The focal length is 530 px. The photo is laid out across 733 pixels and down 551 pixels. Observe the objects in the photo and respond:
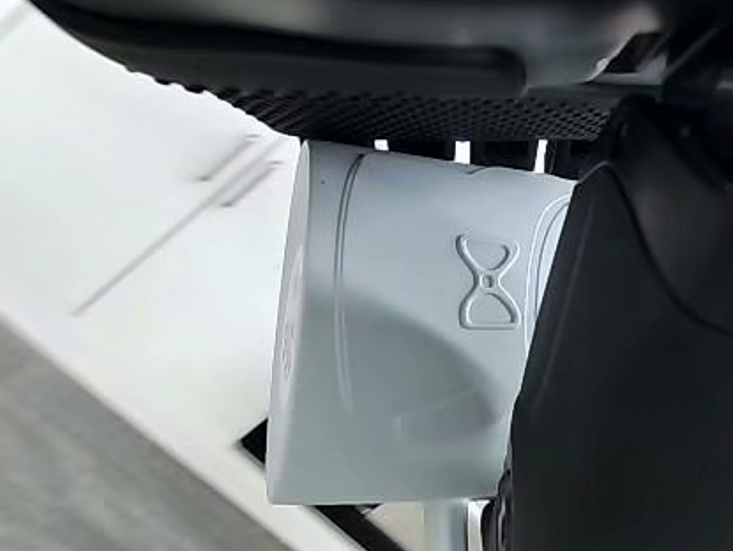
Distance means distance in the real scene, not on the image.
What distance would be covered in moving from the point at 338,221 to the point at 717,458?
0.069 m

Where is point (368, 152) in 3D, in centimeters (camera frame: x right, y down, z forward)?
(0.1, -2.3, 10.0)

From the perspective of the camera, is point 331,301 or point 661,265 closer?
point 661,265

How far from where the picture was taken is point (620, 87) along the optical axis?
0.204ft

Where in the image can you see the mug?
[401,343]

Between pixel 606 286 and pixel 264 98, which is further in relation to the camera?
pixel 264 98

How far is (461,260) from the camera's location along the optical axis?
0.324 ft

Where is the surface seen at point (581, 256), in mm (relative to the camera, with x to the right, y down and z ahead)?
(28, -2, 65)

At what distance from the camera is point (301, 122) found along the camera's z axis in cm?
9.5

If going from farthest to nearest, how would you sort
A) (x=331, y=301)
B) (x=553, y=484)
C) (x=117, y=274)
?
(x=117, y=274) → (x=331, y=301) → (x=553, y=484)

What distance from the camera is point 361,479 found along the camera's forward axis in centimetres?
10.2

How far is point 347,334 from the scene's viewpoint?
99 mm

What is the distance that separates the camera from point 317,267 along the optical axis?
9.8 centimetres

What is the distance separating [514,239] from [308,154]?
1.62 inches

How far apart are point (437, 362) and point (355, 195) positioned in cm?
3.4

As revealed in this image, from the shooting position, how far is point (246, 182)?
108.5 cm

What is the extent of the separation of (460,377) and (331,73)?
59 mm

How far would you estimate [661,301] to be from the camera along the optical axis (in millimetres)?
56
